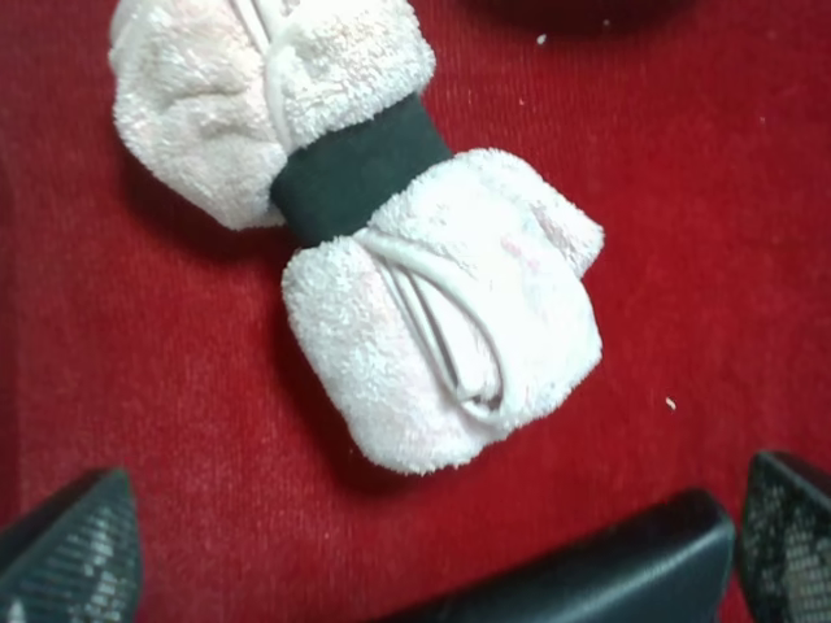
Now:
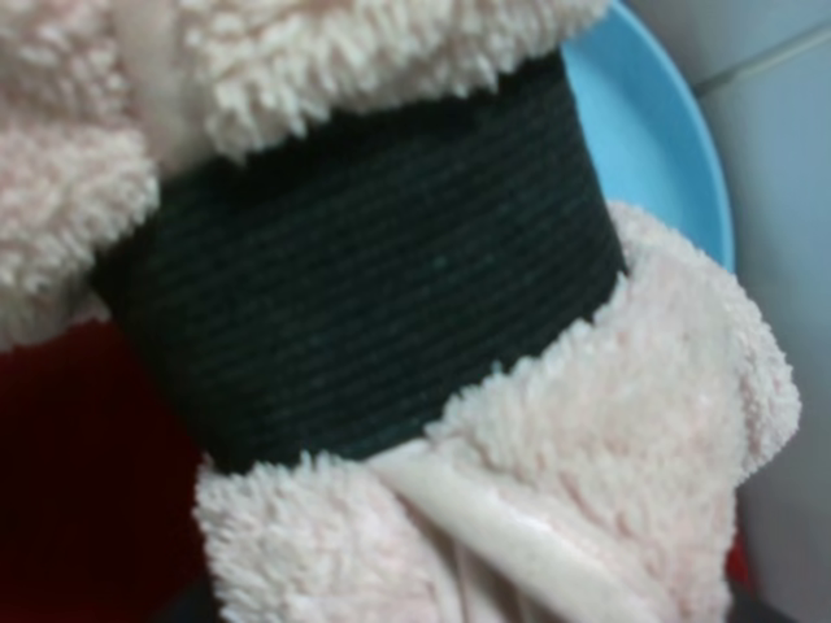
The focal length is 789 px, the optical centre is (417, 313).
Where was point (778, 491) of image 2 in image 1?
out of view
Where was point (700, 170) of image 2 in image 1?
out of view
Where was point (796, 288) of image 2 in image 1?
out of view
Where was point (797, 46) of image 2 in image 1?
out of view
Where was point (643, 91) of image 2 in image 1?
out of view
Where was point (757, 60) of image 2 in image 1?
out of view
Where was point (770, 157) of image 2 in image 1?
out of view
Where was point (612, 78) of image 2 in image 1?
out of view
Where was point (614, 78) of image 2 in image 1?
out of view
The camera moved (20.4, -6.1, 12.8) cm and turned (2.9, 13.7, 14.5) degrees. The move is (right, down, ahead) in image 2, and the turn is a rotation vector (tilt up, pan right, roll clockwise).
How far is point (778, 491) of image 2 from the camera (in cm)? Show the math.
Same point in image 1: out of view, so can't triangulate
Depth by eye ≈ 35.1 cm
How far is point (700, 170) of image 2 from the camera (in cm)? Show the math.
Same point in image 1: out of view, so can't triangulate
Depth by eye ≈ 32.4 cm
